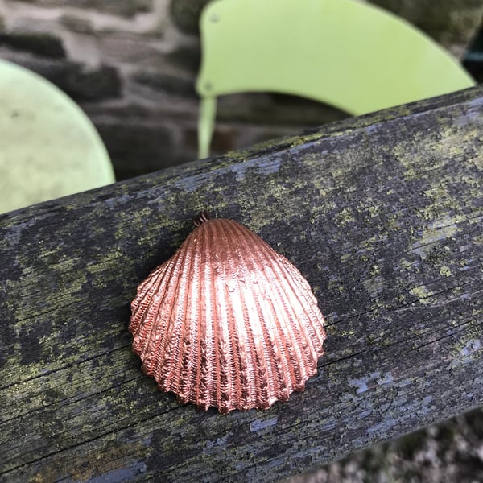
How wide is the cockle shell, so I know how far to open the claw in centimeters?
3.8
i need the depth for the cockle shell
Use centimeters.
14.2
